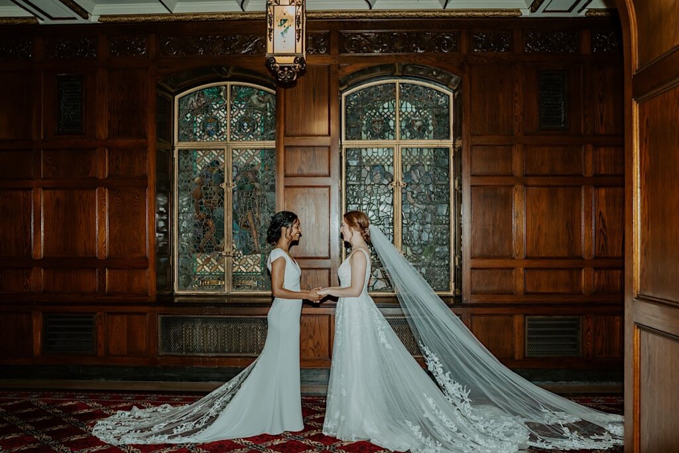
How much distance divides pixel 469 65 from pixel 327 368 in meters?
3.58

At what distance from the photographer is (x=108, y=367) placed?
5.81 metres

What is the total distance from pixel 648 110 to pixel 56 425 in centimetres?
468

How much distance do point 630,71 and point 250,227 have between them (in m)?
4.36

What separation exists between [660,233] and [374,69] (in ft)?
13.2

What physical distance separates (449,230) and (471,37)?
2.11 m

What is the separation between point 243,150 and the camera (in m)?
6.20

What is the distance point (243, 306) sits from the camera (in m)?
5.68

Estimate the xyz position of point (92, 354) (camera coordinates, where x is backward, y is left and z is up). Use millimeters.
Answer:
(-5809, 2706, -1402)

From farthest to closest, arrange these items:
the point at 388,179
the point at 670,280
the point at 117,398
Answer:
the point at 388,179 > the point at 117,398 > the point at 670,280

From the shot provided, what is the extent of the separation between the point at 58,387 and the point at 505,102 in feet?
18.3

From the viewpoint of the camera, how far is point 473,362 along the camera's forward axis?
12.9 ft

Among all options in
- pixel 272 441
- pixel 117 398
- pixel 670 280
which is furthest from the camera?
pixel 117 398

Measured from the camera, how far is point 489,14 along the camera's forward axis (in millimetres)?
5652

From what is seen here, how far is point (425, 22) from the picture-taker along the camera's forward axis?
5727 millimetres

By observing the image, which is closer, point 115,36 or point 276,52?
point 276,52

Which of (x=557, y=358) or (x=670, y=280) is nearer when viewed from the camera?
(x=670, y=280)

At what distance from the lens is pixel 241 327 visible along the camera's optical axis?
5738 millimetres

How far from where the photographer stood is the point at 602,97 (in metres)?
5.70

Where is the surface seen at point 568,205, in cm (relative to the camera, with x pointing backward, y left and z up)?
(-569, -246, 23)

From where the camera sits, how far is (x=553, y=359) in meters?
5.62

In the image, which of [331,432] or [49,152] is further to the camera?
[49,152]

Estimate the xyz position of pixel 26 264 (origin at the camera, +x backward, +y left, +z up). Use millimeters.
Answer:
(-5883, 3469, -427)
